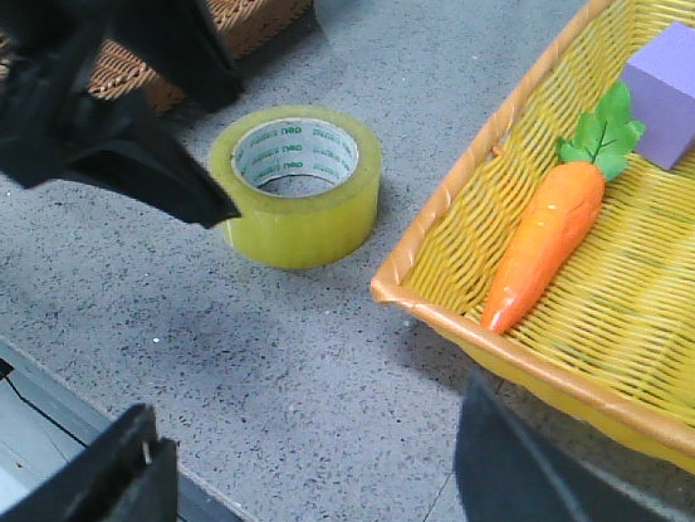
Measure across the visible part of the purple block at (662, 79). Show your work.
Physical size: about 8.8 cm
Opposite edges: (662, 32), (662, 166)
Size in pixels = 166 - 32 = 134 px
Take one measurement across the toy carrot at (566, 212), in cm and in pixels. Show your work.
Physical size: about 3.6 cm
Opposite edges: (534, 194), (590, 225)
Size in pixels = sqrt((590 - 534)^2 + (225 - 194)^2) = 64 px
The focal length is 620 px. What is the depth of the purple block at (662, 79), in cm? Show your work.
Distance = focal length * physical size / size in pixels = 620 * 8.8 / 134 = 40.7 cm
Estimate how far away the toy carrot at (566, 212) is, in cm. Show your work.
Distance = focal length * physical size / size in pixels = 620 * 3.6 / 64 = 34.9 cm
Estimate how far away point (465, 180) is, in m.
0.35
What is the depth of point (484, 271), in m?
0.36
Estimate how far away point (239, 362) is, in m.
0.35
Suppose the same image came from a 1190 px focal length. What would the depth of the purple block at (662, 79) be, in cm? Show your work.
Distance = focal length * physical size / size in pixels = 1190 * 8.8 / 134 = 78.1 cm
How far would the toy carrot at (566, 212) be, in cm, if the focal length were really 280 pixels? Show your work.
Distance = focal length * physical size / size in pixels = 280 * 3.6 / 64 = 15.8 cm
